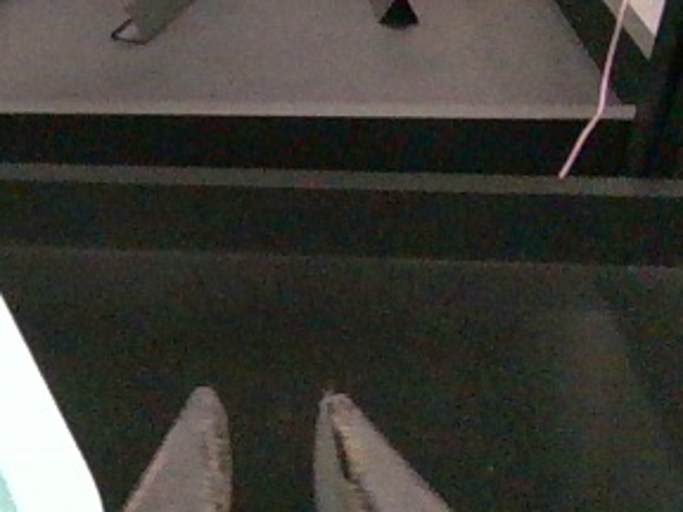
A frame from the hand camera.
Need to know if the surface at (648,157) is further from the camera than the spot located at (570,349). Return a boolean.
True
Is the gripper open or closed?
The gripper is open, with a gap between its two fingertips.
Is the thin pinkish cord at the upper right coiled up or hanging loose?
The thin pinkish cord is hanging loose, not coiled.
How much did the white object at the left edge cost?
Can't tell from the photo.
